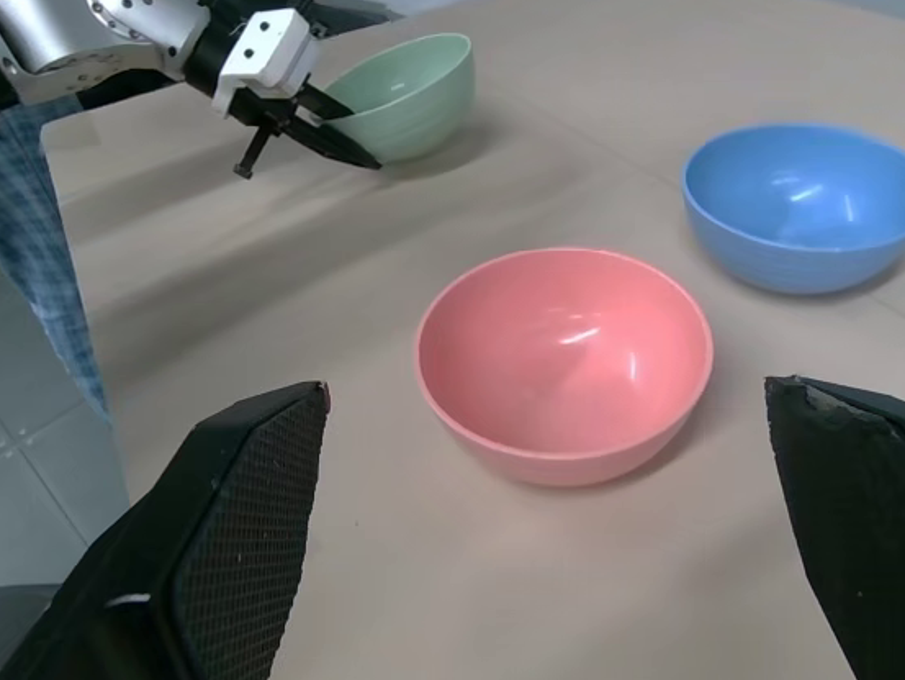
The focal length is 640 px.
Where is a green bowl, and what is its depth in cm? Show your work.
Pixel: (395, 112)
Edge pixels: (332, 126), (473, 79)
Size in the image = √((473 − 332)² + (126 − 79)²) = 149 px
True size ≈ 11.2 cm
Depth = focal length × true size ÷ size in the image = 640 × 11.2 ÷ 149 = 48.1 cm
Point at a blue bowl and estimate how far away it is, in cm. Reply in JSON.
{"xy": [799, 207], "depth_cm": 39.5}
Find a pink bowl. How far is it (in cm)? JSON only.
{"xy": [563, 361], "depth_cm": 33.9}
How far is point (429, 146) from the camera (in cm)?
49.4
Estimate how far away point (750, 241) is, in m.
0.323
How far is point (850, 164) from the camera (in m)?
0.385
